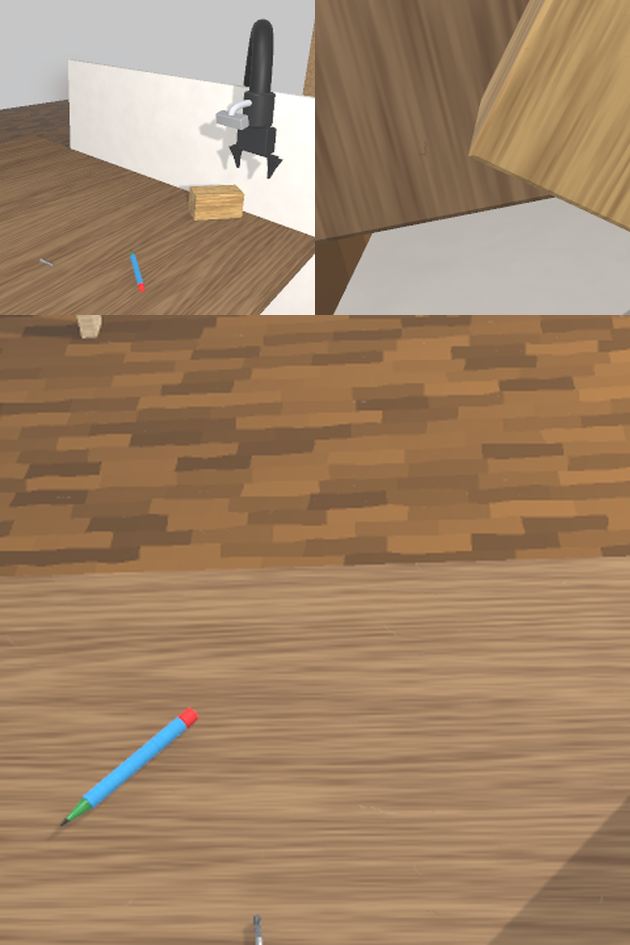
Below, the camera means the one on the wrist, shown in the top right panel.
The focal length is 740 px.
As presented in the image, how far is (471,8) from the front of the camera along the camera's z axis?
0.706 feet

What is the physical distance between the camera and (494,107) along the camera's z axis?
0.16 meters

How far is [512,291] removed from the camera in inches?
20.95

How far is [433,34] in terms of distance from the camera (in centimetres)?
21.8
